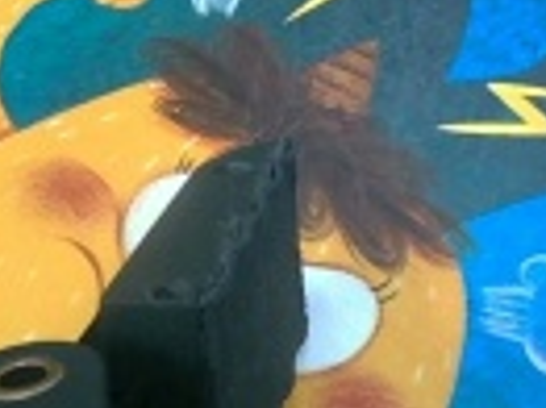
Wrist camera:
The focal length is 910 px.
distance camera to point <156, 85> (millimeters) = 131
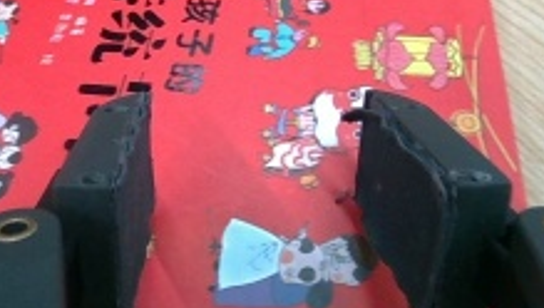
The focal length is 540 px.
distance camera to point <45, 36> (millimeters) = 137
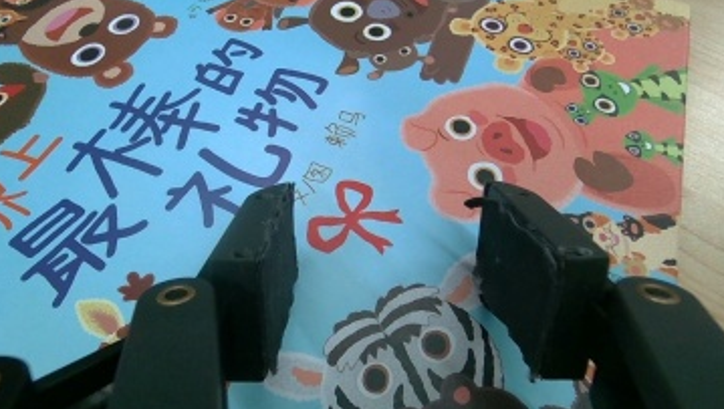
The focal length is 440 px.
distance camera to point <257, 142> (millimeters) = 130
